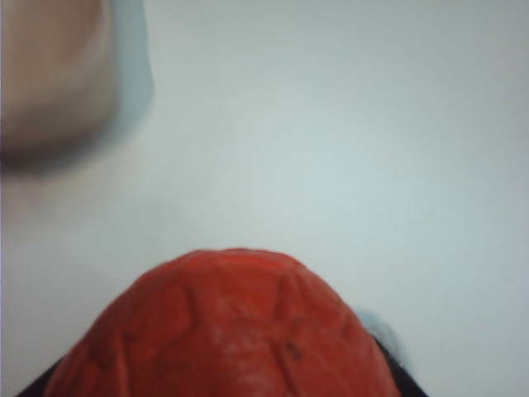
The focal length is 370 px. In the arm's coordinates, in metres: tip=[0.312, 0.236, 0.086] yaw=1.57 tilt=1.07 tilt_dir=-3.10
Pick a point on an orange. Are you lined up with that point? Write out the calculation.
Orange: at (224, 332)
Going straight down, the gripper lands at: (234, 343)
Error right in the picture ≈ 0.002 m
Error up in the picture ≈ -0.002 m
Picture right, in the arm's axes = (cos(yaw), sin(yaw)) = (cos(1.57), sin(1.57)) = (0.001, 1.000)
Picture up, in the arm's axes = (-sin(yaw), cos(yaw)) = (-1.000, 0.001)
Move = error right · picture right + error up · picture up = 0.002 · (0.001, 1.000) + (-0.002) · (-1.000, 0.001) = (0.002, 0.002) m
Target = tip + move = (0.312, 0.236) + (0.002, 0.002) = (0.314, 0.238) m
Distance to move = √(0.002² + 0.002²) = 0.003 m
Lined up (within 0.02 m)? 0.003 < 0.02, so yes
